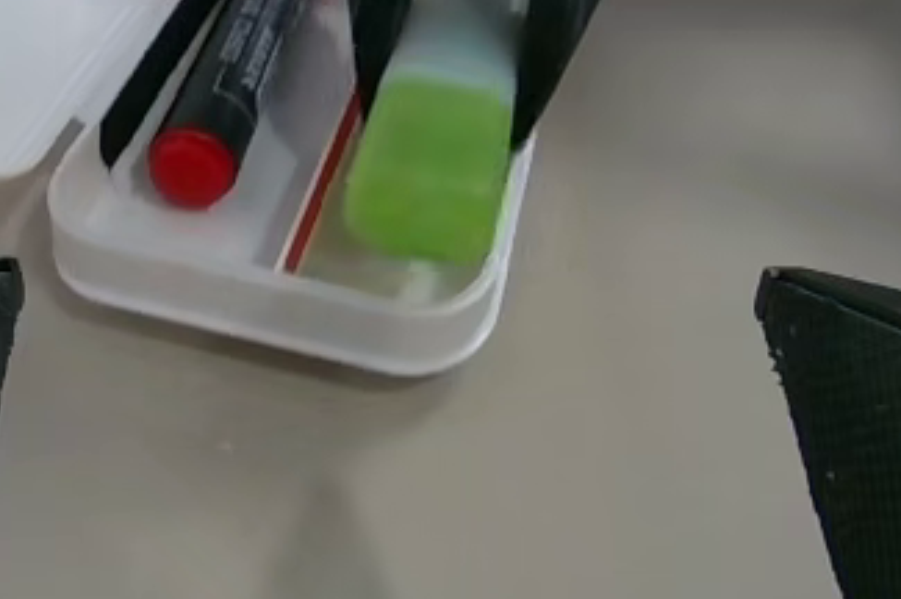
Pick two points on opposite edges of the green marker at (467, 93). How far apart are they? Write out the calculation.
Physical size: about 2.7 cm
Edge pixels: (383, 72), (514, 105)
Apparent size = sqrt((514 - 383)^2 + (105 - 72)^2) = 135 px
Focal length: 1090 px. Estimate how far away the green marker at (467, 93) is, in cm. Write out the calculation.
Distance from the camera = focal length * physical size / apparent size = 1090 * 2.7 / 135 = 21.8 cm
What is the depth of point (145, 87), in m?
0.237
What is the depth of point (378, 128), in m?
0.208
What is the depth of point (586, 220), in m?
0.227
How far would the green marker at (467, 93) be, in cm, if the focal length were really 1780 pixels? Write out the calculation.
Distance from the camera = focal length * physical size / apparent size = 1780 * 2.7 / 135 = 35.6 cm
